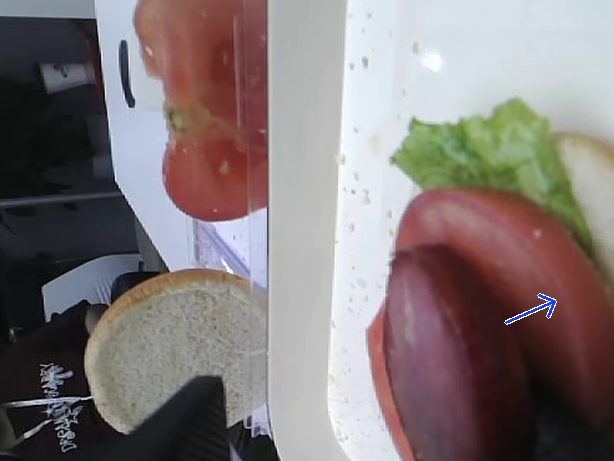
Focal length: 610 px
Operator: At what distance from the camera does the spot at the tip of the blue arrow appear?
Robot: 10.4 centimetres.
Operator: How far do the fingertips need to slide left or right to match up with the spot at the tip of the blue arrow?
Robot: 3.2 centimetres to the right.
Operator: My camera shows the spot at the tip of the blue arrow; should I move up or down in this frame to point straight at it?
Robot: Up.
